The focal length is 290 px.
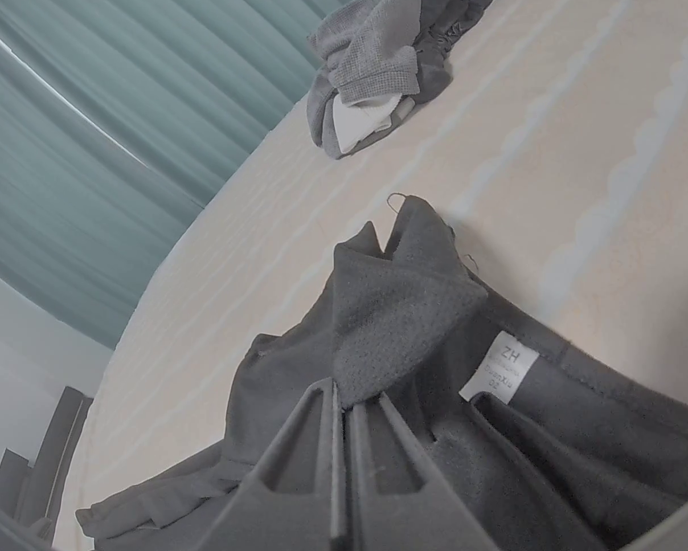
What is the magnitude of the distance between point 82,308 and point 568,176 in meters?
2.708

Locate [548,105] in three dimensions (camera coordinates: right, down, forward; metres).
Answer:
(0.133, -0.104, 0.147)

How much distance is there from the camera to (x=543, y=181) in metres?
0.131

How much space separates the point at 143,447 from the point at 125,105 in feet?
5.257

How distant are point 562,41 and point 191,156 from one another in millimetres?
1651

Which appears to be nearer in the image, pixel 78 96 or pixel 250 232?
pixel 250 232

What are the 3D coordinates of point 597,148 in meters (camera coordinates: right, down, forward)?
(0.129, -0.059, 0.112)

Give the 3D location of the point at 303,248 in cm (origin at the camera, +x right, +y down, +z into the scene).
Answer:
(-3.9, -2.5, 28.4)

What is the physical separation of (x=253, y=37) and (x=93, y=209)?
137.3 centimetres

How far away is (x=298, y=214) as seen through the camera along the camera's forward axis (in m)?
0.341

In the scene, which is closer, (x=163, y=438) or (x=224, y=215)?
(x=163, y=438)

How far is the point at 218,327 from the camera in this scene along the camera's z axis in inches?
13.18

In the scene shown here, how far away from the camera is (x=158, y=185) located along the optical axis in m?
1.433

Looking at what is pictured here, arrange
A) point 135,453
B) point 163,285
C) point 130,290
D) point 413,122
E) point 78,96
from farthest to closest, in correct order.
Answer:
point 130,290 > point 78,96 > point 163,285 > point 135,453 > point 413,122

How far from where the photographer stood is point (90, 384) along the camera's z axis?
1.777 meters

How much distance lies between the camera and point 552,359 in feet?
0.313

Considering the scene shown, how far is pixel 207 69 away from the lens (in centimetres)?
114.0

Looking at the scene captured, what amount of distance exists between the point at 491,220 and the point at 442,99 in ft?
0.561

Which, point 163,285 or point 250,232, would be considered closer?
point 250,232

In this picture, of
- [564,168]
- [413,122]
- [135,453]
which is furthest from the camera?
[135,453]

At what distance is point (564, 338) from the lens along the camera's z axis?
0.318 feet

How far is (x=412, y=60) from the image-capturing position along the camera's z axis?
0.239 m

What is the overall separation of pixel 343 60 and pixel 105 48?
1.617m
